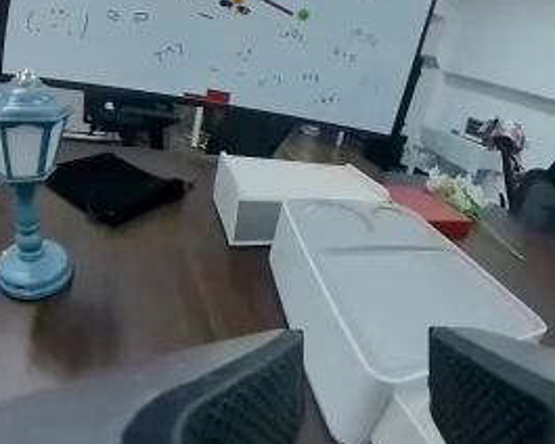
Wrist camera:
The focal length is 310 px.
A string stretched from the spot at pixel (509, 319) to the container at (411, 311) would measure one hundred three millimetres.
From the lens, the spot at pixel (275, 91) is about eight hundred fifty-two millimetres away.
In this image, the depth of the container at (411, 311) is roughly two hundred thirty-nine millimetres.
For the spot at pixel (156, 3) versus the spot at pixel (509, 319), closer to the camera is the spot at pixel (509, 319).
